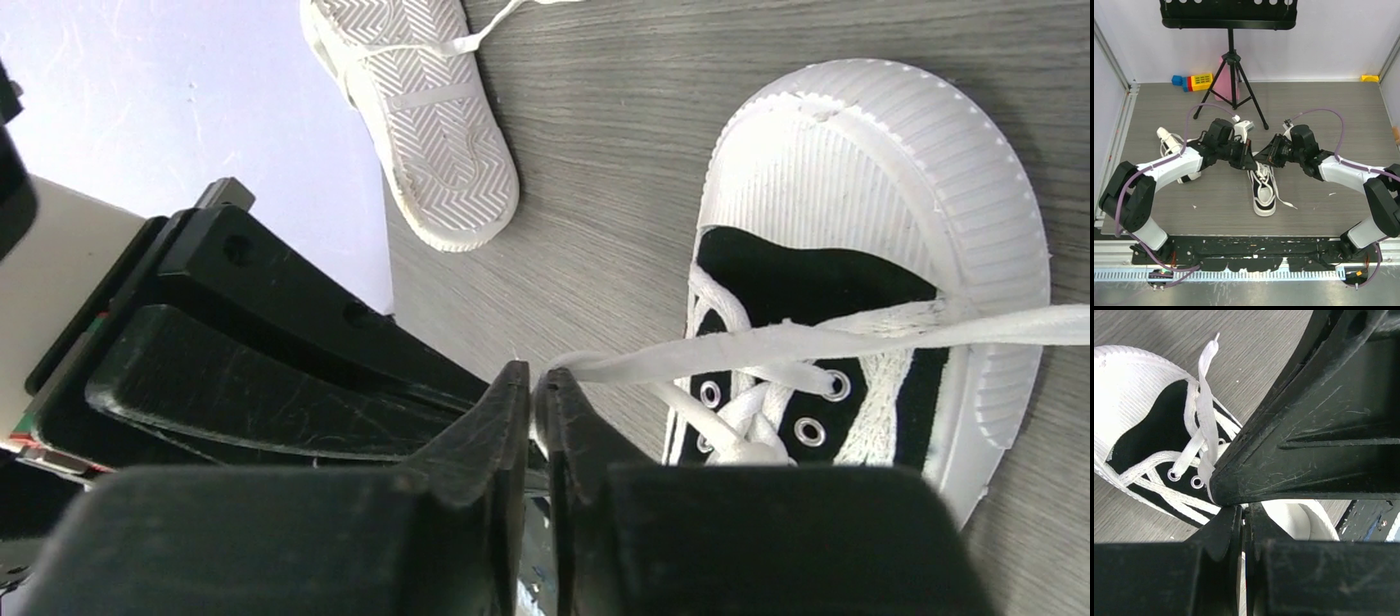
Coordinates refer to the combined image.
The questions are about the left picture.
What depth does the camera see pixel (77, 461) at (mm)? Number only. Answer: 111
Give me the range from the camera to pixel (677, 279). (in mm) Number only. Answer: 258
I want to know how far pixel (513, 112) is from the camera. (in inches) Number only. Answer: 13.8
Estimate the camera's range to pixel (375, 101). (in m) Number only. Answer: 0.346
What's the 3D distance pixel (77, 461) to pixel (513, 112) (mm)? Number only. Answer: 296
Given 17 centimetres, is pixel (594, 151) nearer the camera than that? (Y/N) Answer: N
